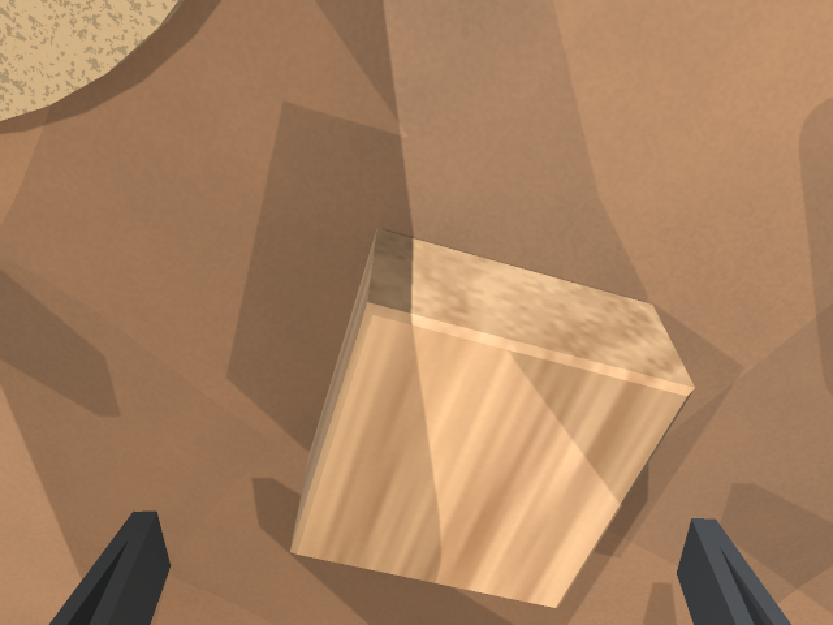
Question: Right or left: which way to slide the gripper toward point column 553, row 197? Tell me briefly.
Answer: Hmm, right.

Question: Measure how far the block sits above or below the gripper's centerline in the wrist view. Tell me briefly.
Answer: Approximately 2.5 cm up.

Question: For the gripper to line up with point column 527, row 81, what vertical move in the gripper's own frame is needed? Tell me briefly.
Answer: It's 6.2 cm up.

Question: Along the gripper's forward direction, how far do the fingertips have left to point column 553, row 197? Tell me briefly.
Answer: 1.9 cm from the fingertips.

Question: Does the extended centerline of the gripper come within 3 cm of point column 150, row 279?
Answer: No

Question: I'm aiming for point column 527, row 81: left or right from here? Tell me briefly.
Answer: Hmm, right.

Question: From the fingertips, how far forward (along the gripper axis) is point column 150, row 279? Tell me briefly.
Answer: Looks like 1.8 cm.

